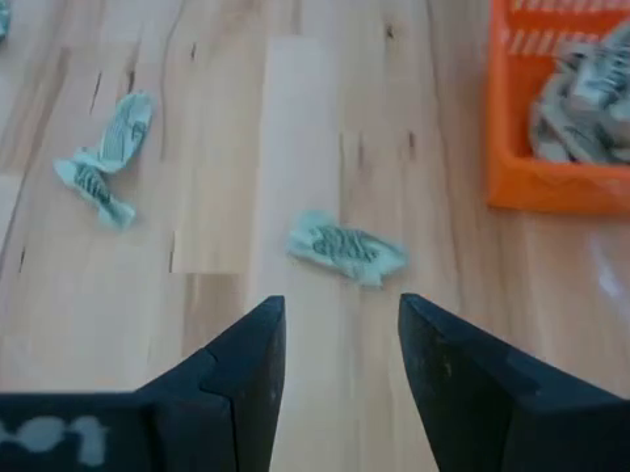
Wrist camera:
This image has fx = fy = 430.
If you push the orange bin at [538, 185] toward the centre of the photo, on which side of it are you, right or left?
right
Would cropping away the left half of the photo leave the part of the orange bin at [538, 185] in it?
yes
